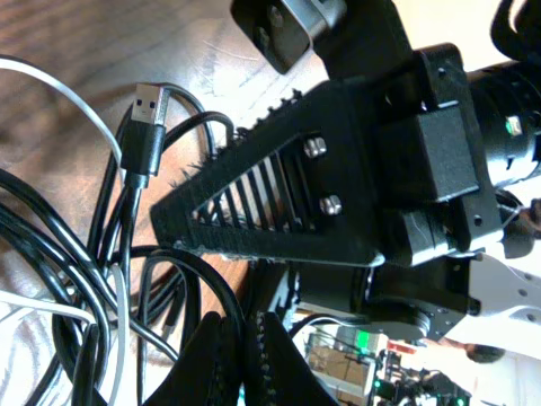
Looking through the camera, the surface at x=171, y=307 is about 22.2 cm away.
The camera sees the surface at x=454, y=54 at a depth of 11.3 cm.
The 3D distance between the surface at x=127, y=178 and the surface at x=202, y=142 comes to 11.5 cm.
